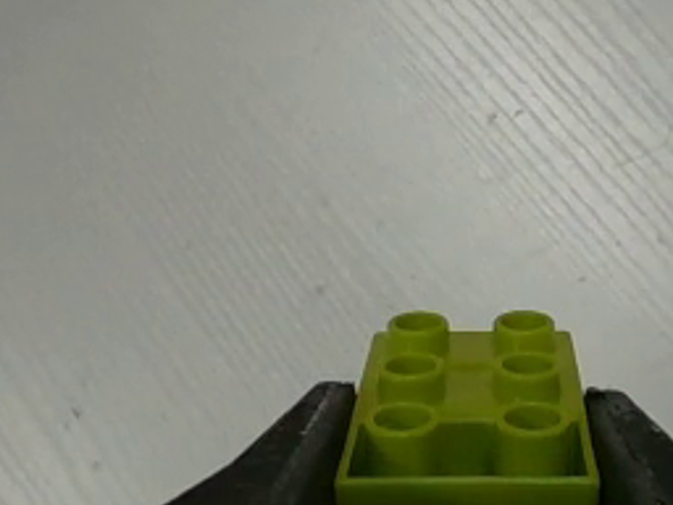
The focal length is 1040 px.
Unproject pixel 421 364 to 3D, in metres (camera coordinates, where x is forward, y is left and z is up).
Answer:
(0.149, -0.012, -0.016)

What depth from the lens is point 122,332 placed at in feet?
0.95

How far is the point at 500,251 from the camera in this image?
27.8 centimetres

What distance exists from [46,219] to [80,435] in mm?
62

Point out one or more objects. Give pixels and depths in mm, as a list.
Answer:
- lime green brick [466,474]: 129 mm

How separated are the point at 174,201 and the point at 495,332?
0.16 metres

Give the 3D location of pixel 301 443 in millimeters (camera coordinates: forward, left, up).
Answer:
(120, 4, -22)

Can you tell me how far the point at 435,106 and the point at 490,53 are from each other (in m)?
0.02

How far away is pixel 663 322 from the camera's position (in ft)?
0.87

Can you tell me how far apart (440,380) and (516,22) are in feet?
0.58

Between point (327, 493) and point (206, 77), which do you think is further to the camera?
point (206, 77)

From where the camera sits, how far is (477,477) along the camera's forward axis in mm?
121

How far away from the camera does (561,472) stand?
12.4cm

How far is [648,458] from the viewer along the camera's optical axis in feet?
0.35

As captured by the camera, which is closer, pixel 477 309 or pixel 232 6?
pixel 477 309

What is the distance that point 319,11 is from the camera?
1.003 ft

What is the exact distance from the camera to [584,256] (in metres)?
0.27

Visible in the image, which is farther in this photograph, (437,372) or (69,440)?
(69,440)
